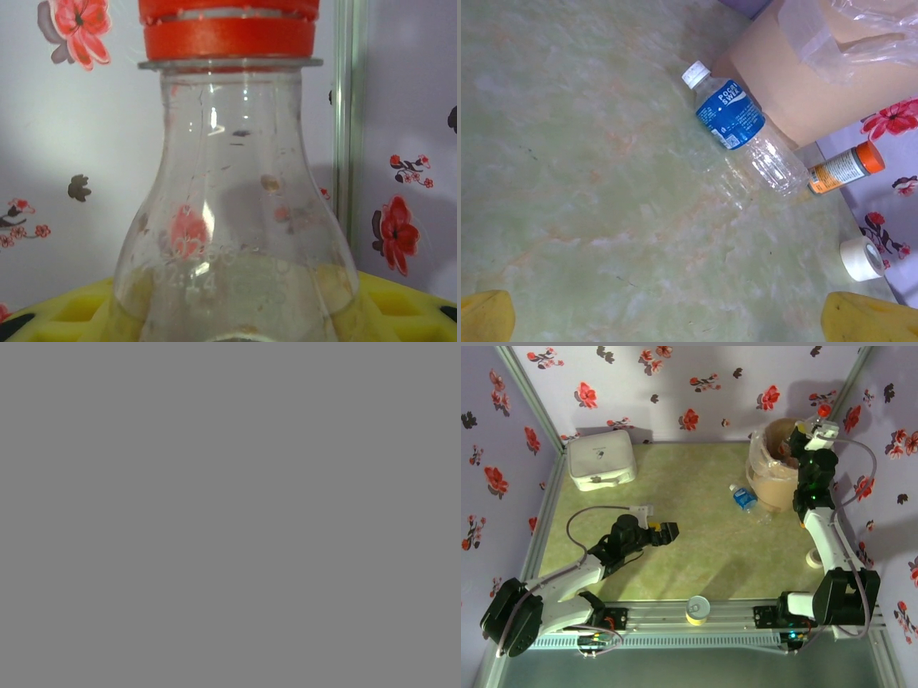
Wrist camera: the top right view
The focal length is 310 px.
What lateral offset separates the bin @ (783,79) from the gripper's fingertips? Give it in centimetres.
14 cm right
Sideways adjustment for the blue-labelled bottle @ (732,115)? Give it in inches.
3 in right
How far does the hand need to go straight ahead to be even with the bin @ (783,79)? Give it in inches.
13 in
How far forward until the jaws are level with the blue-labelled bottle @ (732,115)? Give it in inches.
12 in
